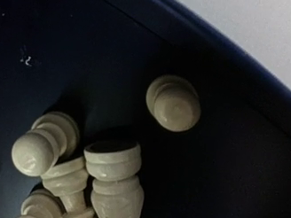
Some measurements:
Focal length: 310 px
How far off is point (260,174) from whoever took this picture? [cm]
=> 10.1 centimeters.
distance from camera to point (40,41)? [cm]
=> 9.5 centimeters.
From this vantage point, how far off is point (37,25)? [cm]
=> 9.4 centimeters.
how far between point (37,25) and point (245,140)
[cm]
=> 7.9 centimeters.
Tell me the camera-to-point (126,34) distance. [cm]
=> 9.5 centimeters.
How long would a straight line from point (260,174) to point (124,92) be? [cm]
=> 5.5 centimeters.
